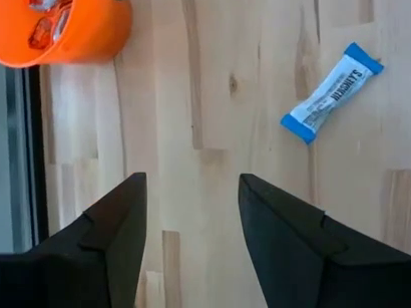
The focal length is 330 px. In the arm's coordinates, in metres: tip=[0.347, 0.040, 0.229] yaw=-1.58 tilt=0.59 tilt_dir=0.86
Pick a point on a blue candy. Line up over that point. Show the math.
Blue candy: pixel (331, 93)
Where the gripper would land: (284, 152)
Error right in the picture ≈ 0.042 m
Error up in the picture ≈ 0.054 m
Picture right, in the arm's axes = (cos(yaw), sin(yaw)) = (cos(-1.58), sin(-1.58)) = (-0.009, -1.000)
Picture up, in the arm's axes = (-sin(yaw), cos(yaw)) = (1.000, -0.009)
Move = error right · picture right + error up · picture up = 0.042 · (-0.009, -1.000) + 0.054 · (1.000, -0.009) = (0.054, -0.042) m
Goal = tip + move = (0.347, 0.040) + (0.054, -0.042) = (0.401, -0.002) m
Length of the move = √(0.054² + (-0.042)²) = 0.068 m
Lined up already (within 0.02 m)? 0.068 ≥ 0.02, so no
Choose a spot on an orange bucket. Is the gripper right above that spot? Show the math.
Orange bucket: pixel (49, 2)
Where the gripper would land: (284, 152)
Error right in the picture ≈ -0.227 m
Error up in the picture ≈ 0.161 m
Picture right, in the arm's axes = (cos(yaw), sin(yaw)) = (cos(-1.58), sin(-1.58)) = (-0.009, -1.000)
Picture up, in the arm's axes = (-sin(yaw), cos(yaw)) = (1.000, -0.009)
Move = error right · picture right + error up · picture up = -0.227 · (-0.009, -1.000) + 0.161 · (1.000, -0.009) = (0.163, 0.226) m
Goal = tip + move = (0.347, 0.040) + (0.163, 0.226) = (0.510, 0.266) m
Length of the move = √(0.163² + 0.226²) = 0.279 m
Lined up (within 0.02 m)? 0.279 ≥ 0.02, so no
